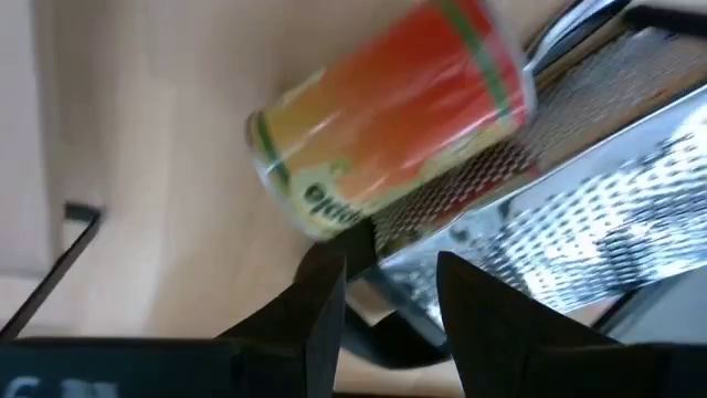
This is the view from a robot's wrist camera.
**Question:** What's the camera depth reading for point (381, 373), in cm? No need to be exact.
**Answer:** 31 centimeters

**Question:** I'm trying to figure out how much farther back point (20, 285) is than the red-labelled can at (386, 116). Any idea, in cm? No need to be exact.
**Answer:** 9 centimeters

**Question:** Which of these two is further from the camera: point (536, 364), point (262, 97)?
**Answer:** point (262, 97)

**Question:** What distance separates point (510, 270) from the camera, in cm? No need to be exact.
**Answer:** 18 centimeters

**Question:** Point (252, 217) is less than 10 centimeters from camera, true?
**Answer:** no

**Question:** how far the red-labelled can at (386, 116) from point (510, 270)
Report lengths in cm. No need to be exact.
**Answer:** 11 centimeters

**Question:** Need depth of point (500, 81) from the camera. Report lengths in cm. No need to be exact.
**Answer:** 12 centimeters

